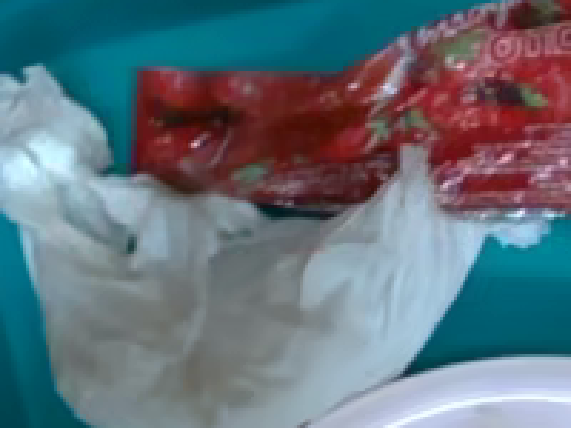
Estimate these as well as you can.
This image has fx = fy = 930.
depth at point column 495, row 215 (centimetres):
19.9
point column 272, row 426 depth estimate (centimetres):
20.4
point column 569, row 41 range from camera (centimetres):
18.8
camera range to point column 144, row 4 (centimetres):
21.9
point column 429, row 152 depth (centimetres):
19.9
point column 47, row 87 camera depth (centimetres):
20.6
